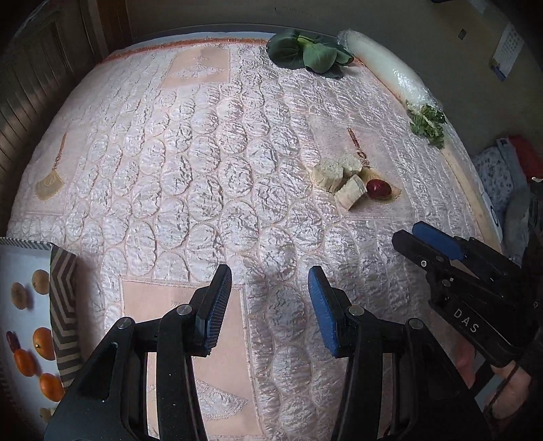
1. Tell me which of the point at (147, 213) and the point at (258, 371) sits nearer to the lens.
the point at (258, 371)
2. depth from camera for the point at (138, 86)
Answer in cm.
21.4 centimeters
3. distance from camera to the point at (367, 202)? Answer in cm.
18.9 centimeters
